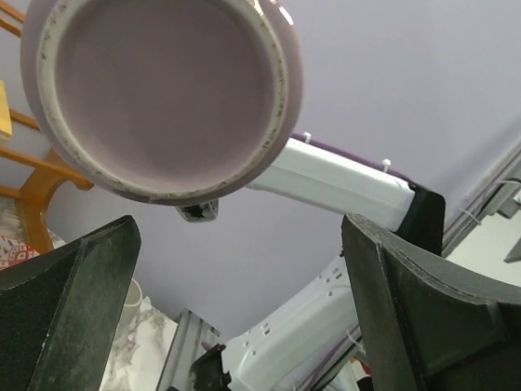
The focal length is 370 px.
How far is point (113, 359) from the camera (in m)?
0.517
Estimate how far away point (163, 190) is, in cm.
12.0
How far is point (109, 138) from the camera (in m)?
0.115
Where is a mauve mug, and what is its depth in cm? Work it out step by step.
Pixel: (162, 60)
Endpoints: (22, 77), (301, 77)
Size in pixels = 301 − 22 = 279 px
Real size ≈ 7.9 cm
Depth = focal length × real size ÷ size in pixels = 370 × 7.9 ÷ 279 = 10.5 cm
